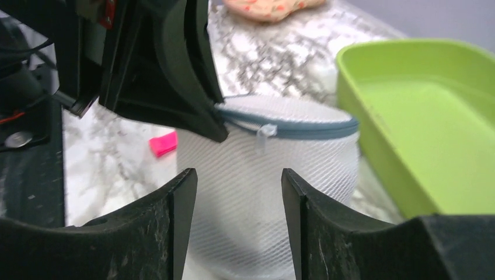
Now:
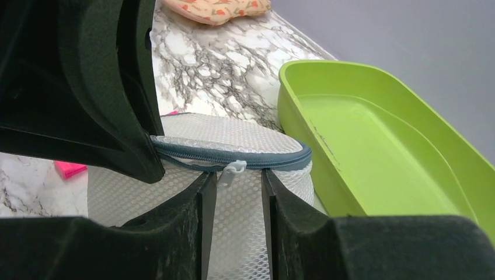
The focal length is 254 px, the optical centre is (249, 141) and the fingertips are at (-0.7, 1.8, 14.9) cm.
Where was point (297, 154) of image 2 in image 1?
[340, 124]
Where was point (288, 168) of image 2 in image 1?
[327, 136]
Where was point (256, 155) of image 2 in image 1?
[295, 122]
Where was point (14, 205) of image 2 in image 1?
[126, 175]
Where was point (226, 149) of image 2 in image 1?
[270, 115]
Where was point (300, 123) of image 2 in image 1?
[357, 103]
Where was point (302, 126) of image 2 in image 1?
[359, 106]
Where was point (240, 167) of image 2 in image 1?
[271, 130]
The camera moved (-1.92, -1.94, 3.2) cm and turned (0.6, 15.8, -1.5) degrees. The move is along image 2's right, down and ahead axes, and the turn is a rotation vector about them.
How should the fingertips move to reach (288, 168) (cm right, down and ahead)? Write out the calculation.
In image 1: (327, 136)
Lens distortion: small
Corrected for the turn = (327, 136) rotated by (-0.6, -15.8, 1.5) degrees = (255, 140)
Shift in x = 255 - 288 = -33 px
Pixels from centre = 255 - 249 = 6 px
Depth = (focal length * move right - pixels from centre * move ahead) / shift = (254 * (-1.92) - 6 * 3.2) / (-33) = (-487.68 - 19.2) / (-33) = -506.88 / (-33) = 15.4 cm
Right of the camera = (x - centre x) * depth / focal length = (288 - 249) * 15.4 / 254 = 2.4 cm
Down from the camera = (y - centre y) * depth / focal length = (168 - 141) * 15.4 / 254 = 1.6 cm
From the fingertips = (right, down, depth) - fingertips = (2.4, 1.6, 15.4) - (-0.7, 1.8, 14.9) = (3.1, -0.2, 0.5) cm
Would closing now pinch that exact spot? maybe
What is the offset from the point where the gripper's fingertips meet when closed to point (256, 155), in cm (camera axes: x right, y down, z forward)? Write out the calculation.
In image 1: (295, 122)
Lens distortion: small
Corrected for the turn = (295, 122) rotated by (-0.6, -15.8, 1.5) degrees = (225, 125)
Shift in x = 225 - 256 = -31 px
Pixels from centre = 225 - 249 = -24 px
Depth = (focal length * move right - pixels from centre * move ahead) / shift = (254 * (-1.92) - (-24) * 3.2) / (-31) = (-487.68 - (-76.8)) / (-31) = -410.88 / (-31) = 13.3 cm
Right of the camera = (x - centre x) * depth / focal length = (256 - 249) * 13.3 / 254 = 0.4 cm
Down from the camera = (y - centre y) * depth / focal length = (155 - 141) * 13.3 / 254 = 0.7 cm
From the fingertips = (right, down, depth) - fingertips = (0.4, 0.7, 13.3) - (-0.7, 1.8, 14.9) = (1.1, -1.1, -1.6) cm
Would closing now pinch that exact spot? no
